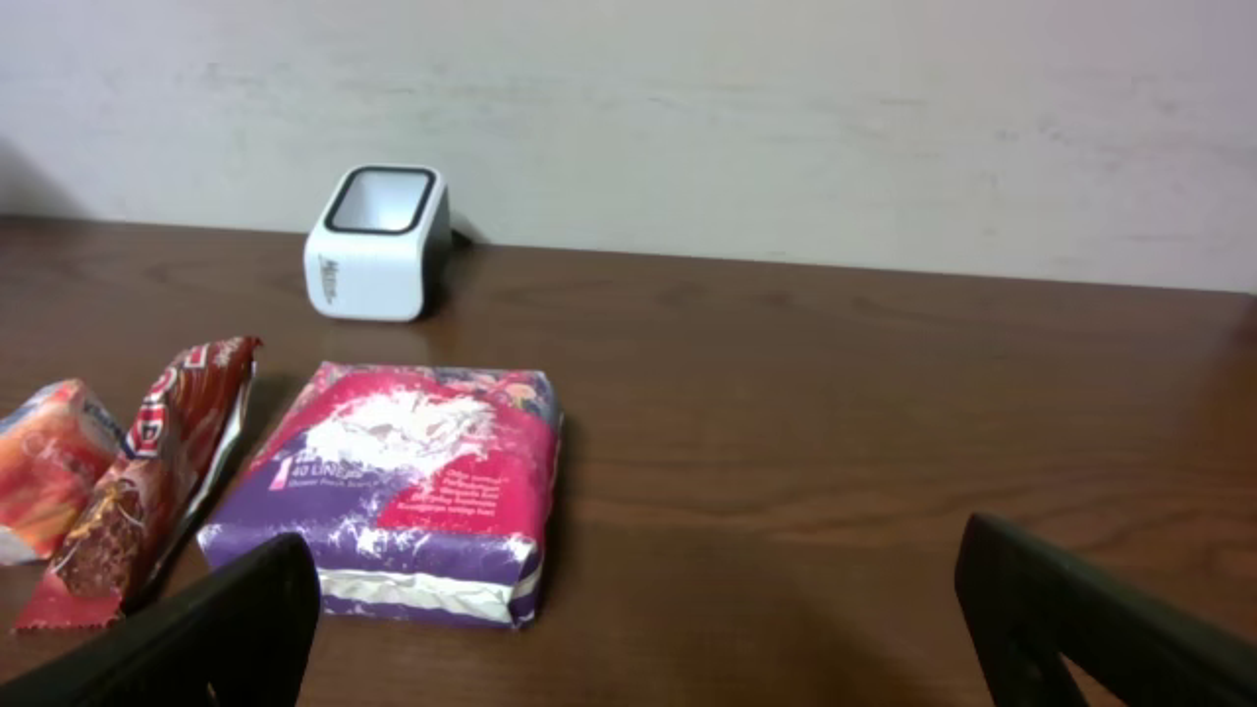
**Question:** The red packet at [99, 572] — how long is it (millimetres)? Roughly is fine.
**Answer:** The true length of the red packet at [99, 572], not its pixel size, is 143 millimetres.

